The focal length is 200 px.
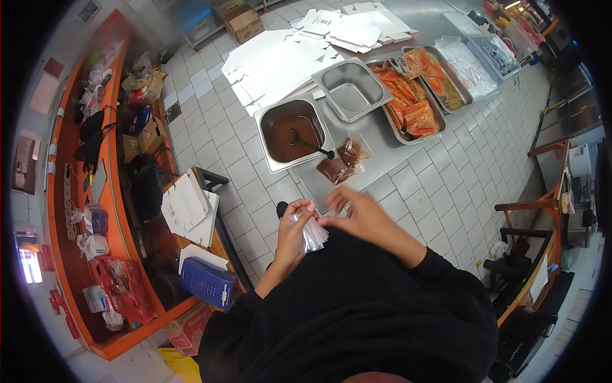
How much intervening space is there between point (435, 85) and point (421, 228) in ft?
3.563

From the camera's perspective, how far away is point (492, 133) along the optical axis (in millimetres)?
1385

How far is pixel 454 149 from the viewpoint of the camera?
4.539ft

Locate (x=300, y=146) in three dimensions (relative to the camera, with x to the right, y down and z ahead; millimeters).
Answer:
(-29, -113, 537)

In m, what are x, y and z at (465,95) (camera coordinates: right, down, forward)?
(0.615, -0.364, 0.533)

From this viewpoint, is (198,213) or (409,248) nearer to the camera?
(409,248)

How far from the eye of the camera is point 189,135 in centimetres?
150.1

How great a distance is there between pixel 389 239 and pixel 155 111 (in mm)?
2144

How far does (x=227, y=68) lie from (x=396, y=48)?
671mm

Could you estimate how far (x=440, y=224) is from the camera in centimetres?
130.5

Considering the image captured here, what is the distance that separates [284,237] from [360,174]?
11.27 inches

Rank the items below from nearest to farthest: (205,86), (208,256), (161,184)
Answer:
1. (208,256)
2. (161,184)
3. (205,86)

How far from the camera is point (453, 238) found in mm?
1287

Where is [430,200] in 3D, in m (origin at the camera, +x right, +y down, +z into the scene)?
(0.938, 0.103, 1.330)

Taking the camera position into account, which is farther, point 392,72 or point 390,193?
point 390,193

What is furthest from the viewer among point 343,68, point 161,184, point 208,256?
point 161,184

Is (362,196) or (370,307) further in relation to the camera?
(362,196)

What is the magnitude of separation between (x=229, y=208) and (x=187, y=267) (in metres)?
0.662

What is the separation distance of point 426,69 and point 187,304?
1621 millimetres

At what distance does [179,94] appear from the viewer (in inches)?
61.00

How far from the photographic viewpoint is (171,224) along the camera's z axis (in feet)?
3.029

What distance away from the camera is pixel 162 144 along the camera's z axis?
133.0 cm

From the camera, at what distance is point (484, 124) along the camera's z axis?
4.602ft
